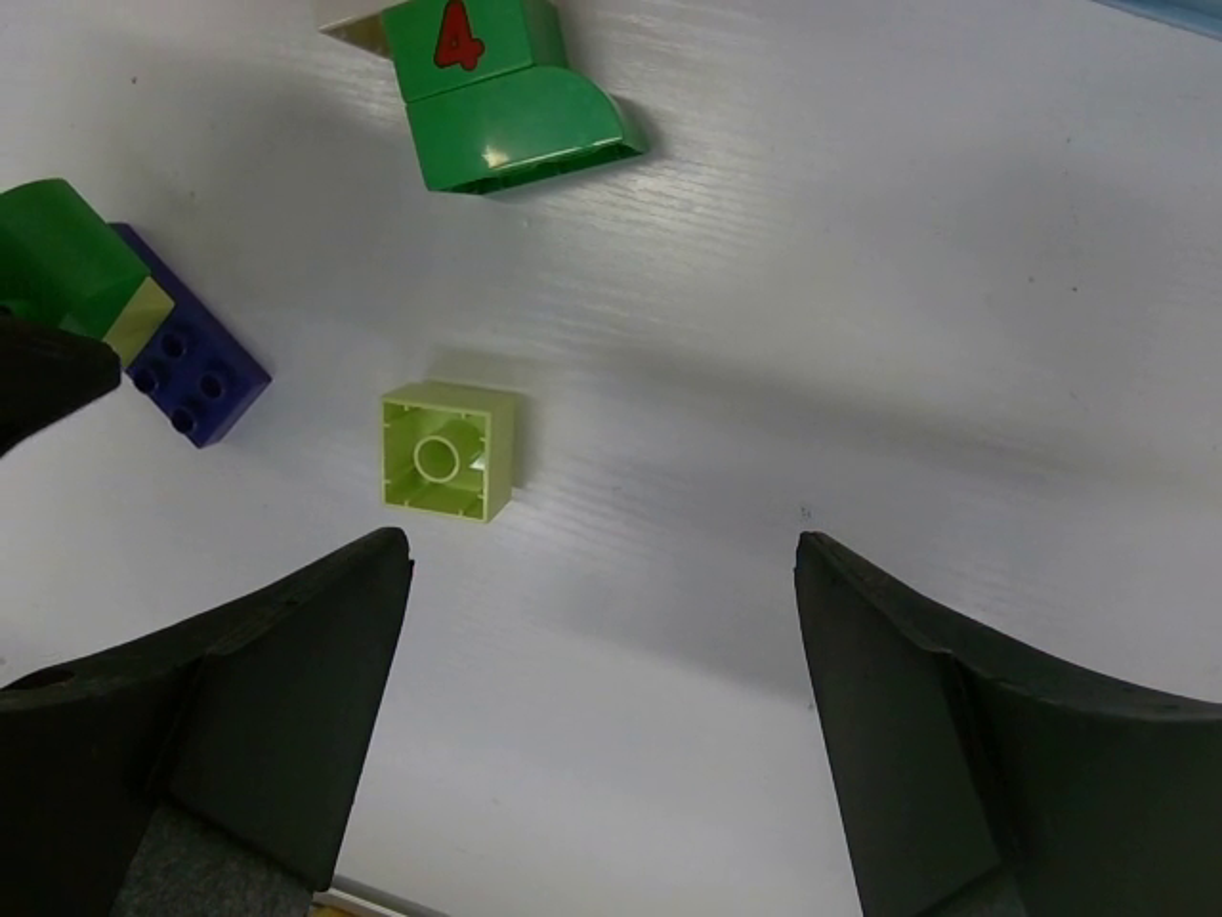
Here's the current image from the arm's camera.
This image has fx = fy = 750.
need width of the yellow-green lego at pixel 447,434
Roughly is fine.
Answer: 3 centimeters
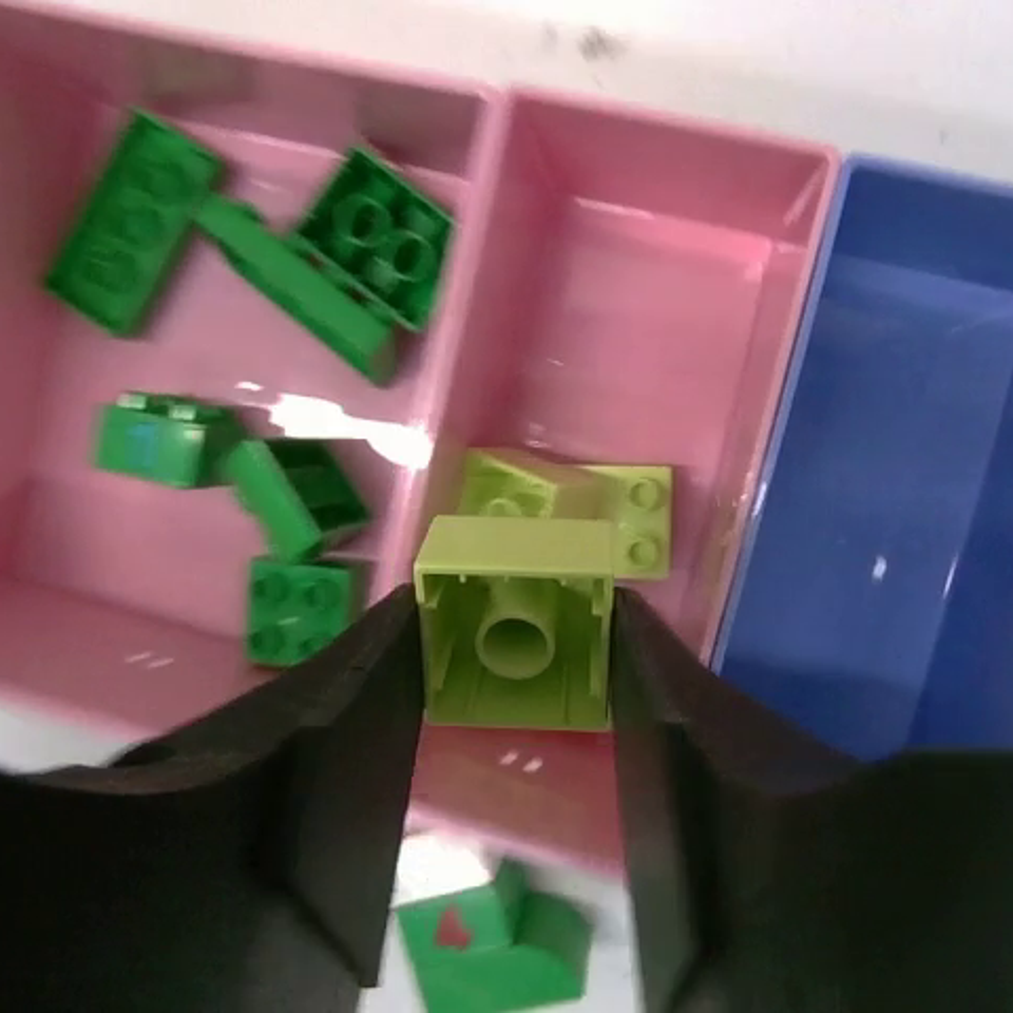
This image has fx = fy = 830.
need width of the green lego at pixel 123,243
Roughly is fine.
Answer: 3 centimeters
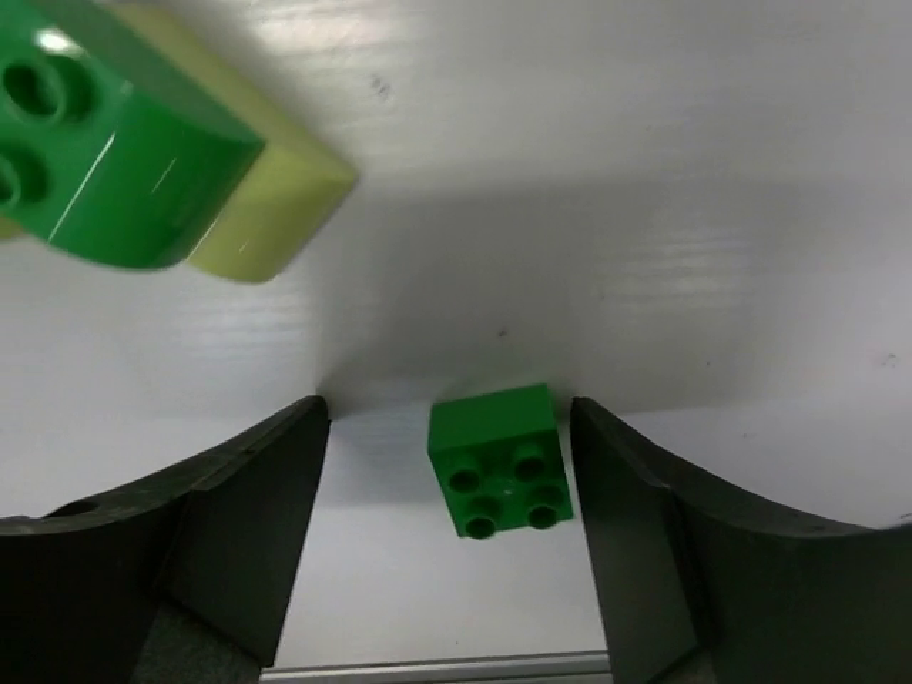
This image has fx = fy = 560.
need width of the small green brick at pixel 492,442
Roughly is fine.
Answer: 3 centimeters
